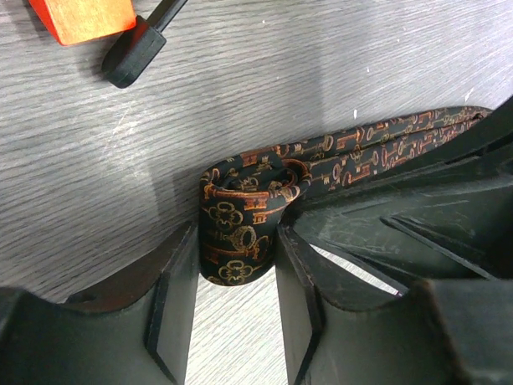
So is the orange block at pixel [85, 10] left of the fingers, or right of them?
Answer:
left
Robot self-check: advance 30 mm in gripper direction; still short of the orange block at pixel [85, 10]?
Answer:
no
